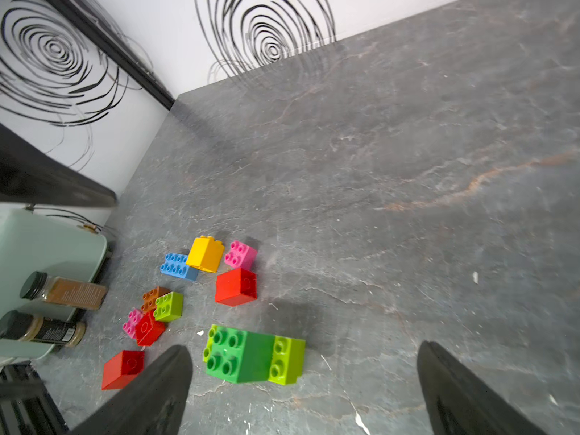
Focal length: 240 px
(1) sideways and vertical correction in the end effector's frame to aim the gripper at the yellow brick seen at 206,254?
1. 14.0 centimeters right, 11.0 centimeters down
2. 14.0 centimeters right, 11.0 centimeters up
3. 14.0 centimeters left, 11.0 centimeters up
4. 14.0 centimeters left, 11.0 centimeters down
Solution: 4
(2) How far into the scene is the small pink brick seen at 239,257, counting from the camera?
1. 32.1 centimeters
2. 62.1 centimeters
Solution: 1
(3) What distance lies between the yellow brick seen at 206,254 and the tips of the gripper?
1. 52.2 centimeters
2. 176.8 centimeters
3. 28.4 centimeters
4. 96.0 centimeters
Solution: 3
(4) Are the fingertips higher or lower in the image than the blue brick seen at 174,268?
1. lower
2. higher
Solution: 1
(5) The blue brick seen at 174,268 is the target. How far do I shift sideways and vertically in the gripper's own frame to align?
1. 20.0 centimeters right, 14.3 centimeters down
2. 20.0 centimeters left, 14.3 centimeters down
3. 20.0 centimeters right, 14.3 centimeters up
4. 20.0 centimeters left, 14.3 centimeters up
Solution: 2
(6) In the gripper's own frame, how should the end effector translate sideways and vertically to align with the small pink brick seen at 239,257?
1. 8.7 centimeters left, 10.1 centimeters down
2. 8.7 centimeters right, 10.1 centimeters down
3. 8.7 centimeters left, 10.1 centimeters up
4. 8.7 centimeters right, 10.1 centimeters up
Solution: 1
